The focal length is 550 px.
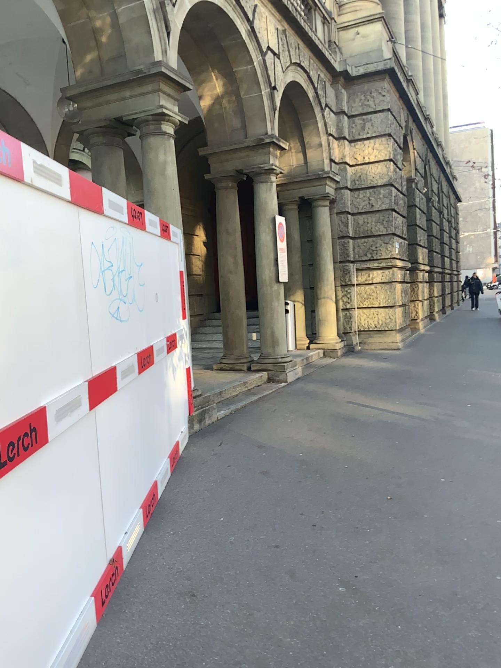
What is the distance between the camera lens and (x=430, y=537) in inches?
129

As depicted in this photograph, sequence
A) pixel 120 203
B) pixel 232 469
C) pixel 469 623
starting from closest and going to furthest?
pixel 469 623 < pixel 120 203 < pixel 232 469

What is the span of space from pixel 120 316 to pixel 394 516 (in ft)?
7.10

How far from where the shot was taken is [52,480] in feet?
7.18

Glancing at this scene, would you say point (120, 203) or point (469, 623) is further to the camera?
point (120, 203)

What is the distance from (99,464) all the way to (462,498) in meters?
2.51

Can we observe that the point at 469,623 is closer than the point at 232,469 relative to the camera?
Yes

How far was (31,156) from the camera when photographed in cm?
213

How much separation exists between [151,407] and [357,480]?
1.66 meters

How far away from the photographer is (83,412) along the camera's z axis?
101 inches

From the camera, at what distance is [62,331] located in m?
2.37

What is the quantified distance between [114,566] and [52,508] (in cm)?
80

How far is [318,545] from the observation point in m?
3.25

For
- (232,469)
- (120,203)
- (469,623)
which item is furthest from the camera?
(232,469)

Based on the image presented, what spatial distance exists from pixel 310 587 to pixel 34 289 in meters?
1.99

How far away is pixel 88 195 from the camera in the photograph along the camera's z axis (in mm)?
2822

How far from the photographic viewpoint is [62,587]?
2.23 metres

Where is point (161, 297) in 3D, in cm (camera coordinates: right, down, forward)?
(-69, -23, 439)

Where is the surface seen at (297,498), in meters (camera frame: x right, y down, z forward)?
(0.34, 1.23, 3.95)

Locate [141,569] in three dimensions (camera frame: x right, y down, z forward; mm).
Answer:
(-600, 1340, 3064)

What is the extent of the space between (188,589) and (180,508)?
1.04m

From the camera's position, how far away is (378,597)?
2703 millimetres
